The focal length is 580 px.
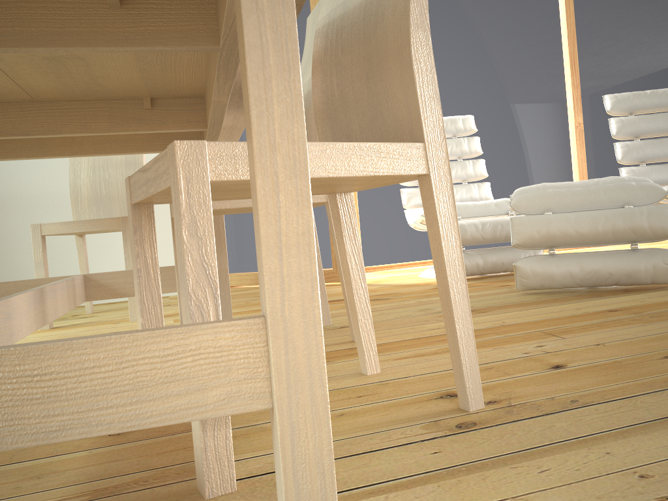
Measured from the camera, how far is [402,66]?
0.92m

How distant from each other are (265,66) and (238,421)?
2.15 feet

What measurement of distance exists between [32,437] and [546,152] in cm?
435

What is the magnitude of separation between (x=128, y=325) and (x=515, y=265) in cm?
153

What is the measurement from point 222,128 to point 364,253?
1.95 metres

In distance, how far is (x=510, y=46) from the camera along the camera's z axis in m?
4.28

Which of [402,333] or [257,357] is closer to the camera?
[257,357]

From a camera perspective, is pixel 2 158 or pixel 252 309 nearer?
pixel 2 158

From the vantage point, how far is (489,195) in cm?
352

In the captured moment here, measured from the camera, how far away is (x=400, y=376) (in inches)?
47.0

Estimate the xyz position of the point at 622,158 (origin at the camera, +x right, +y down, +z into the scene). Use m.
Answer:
(1.63, -0.42, 3.28)

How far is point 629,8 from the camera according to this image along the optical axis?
181 inches

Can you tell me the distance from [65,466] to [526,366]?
86 centimetres

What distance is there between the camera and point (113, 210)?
9.11 ft

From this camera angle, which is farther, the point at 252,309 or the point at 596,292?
the point at 252,309

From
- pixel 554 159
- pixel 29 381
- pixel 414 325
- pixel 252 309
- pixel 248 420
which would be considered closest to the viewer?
pixel 29 381

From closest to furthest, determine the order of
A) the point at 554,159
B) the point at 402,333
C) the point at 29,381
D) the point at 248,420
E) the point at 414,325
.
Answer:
the point at 29,381
the point at 248,420
the point at 402,333
the point at 414,325
the point at 554,159

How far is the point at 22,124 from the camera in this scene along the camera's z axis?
1534 millimetres

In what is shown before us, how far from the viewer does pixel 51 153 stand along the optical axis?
6.24 ft

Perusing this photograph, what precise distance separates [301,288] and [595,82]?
4.61m

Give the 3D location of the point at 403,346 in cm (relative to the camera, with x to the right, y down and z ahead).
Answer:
(18, 29, 148)

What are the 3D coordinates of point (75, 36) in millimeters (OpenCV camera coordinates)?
(-400, -305, 896)

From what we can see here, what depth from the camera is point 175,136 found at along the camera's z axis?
6.55 feet
